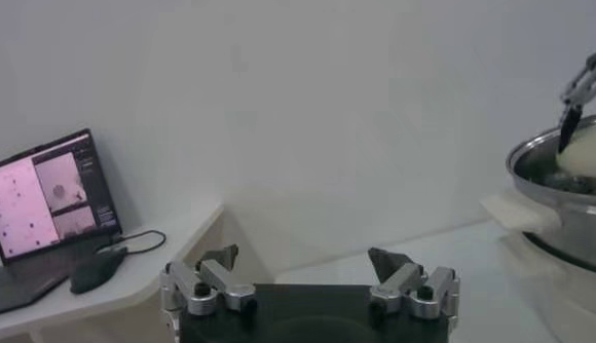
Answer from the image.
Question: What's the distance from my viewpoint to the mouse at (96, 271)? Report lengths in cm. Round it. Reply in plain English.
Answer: The camera sees the mouse at (96, 271) at a depth of 52 centimetres.

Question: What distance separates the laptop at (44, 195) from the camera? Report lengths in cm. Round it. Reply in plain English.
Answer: The laptop at (44, 195) has a depth from the camera of 79 centimetres.

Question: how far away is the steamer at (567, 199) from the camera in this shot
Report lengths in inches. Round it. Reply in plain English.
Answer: The steamer at (567, 199) lies at roughly 12 inches from the camera.

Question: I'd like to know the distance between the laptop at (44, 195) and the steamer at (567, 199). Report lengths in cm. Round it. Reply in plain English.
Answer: The distance from the laptop at (44, 195) to the steamer at (567, 199) is 97 centimetres.

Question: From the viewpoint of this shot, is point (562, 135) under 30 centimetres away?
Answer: No.

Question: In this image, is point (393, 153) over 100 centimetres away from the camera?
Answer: No.

